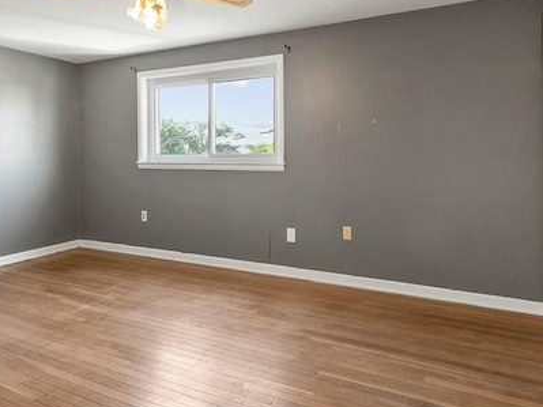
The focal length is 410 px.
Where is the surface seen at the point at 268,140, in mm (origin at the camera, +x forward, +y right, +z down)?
(3894, -35, -609)

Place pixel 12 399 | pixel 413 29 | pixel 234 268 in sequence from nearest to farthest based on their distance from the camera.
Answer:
pixel 12 399 → pixel 413 29 → pixel 234 268

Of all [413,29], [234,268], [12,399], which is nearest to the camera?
[12,399]

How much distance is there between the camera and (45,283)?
3532 millimetres

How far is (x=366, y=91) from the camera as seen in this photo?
3.37 metres

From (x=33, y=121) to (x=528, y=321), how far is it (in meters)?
4.87

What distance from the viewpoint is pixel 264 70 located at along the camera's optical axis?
3822 mm

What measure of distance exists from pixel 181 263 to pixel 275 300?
1.40 metres

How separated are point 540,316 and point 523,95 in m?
1.51

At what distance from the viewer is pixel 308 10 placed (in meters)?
3.07

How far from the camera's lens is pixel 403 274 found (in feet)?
11.1

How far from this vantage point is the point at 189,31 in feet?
11.7

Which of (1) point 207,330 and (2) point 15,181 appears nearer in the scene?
(1) point 207,330

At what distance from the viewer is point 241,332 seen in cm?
264

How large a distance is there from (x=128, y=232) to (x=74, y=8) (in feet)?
8.16

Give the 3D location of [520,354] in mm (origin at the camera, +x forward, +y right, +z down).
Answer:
(2399, 1357, 818)

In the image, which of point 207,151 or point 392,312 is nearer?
point 392,312

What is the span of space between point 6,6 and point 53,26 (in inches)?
19.4

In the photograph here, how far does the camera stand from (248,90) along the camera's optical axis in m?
3.97

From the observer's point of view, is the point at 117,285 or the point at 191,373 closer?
the point at 191,373

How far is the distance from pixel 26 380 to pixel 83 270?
203 cm

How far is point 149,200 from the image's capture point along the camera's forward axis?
4464mm

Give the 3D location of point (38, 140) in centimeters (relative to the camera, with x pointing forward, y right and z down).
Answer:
(441, -262, -71)
